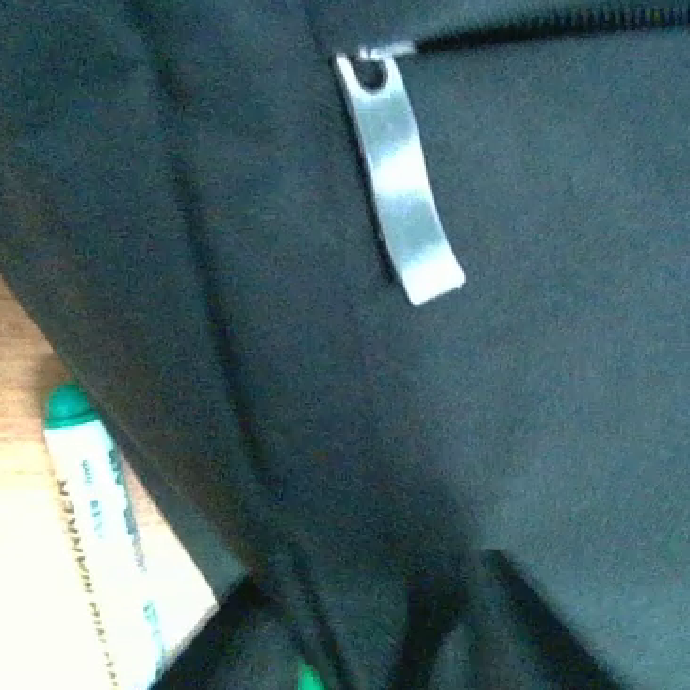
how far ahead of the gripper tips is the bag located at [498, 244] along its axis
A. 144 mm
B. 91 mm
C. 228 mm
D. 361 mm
B
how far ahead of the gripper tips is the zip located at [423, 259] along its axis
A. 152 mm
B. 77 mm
B
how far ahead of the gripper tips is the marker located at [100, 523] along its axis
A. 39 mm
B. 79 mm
A
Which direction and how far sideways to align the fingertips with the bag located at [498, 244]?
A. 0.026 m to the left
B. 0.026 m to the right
B
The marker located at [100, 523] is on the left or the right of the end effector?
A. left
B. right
A
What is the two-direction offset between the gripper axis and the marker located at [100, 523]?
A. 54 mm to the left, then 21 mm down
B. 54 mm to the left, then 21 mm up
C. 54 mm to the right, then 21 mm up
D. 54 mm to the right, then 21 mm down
A
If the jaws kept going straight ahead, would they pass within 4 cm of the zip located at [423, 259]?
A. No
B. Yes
B
